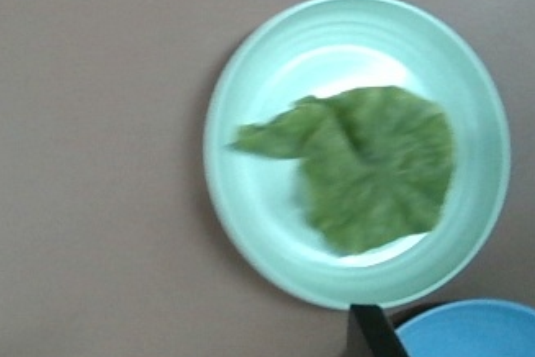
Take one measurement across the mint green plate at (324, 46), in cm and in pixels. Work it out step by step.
True size ≈ 19.8 cm
Edge pixels: (205, 151), (509, 151)
Apparent size = 509 − 205 = 304 px
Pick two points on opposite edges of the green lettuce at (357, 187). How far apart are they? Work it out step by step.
True size ≈ 9.9 cm
Edge pixels: (329, 98), (377, 246)
Apparent size = √((377 − 329)² + (246 − 98)²) = 156 px
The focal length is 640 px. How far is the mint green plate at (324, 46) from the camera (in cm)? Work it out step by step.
Distance = focal length × true size / apparent size = 640 × 19.8 / 304 = 41.7 cm
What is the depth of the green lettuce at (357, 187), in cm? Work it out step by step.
Distance = focal length × true size / apparent size = 640 × 9.9 / 156 = 40.6 cm
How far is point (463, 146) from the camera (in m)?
0.422
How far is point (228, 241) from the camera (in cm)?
40.6
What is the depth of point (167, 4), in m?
0.417
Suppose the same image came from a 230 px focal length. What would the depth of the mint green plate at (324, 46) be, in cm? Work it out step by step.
Distance = focal length × true size / apparent size = 230 × 19.8 / 304 = 15.0 cm
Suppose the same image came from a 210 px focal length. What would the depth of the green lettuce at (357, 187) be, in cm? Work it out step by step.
Distance = focal length × true size / apparent size = 210 × 9.9 / 156 = 13.3 cm
